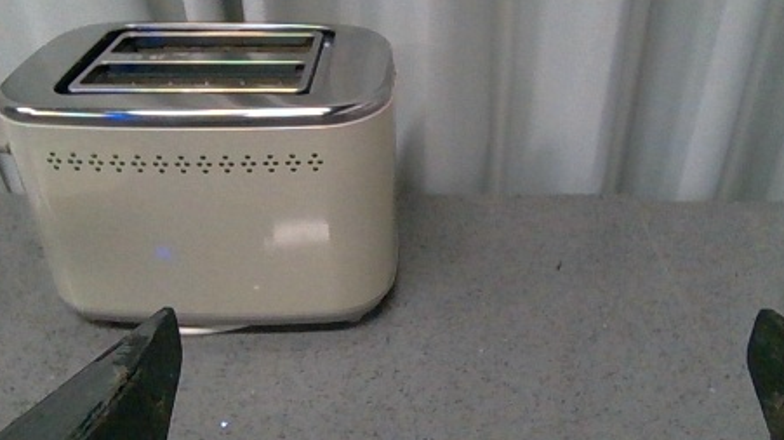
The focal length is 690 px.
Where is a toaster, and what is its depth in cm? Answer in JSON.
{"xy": [205, 164], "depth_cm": 41.8}
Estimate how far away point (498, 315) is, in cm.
51.7
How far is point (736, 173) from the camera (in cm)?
68.2
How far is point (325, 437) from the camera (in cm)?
42.4
